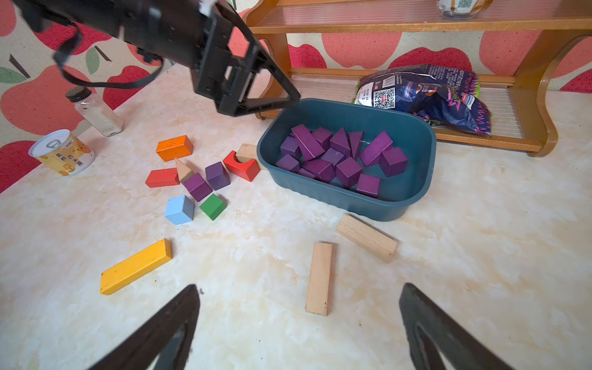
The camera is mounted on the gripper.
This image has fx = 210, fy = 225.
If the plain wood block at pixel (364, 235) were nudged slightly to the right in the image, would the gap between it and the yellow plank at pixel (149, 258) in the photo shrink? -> No
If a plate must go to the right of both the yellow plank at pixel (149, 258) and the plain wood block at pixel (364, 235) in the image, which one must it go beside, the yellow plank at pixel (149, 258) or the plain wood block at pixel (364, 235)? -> The plain wood block
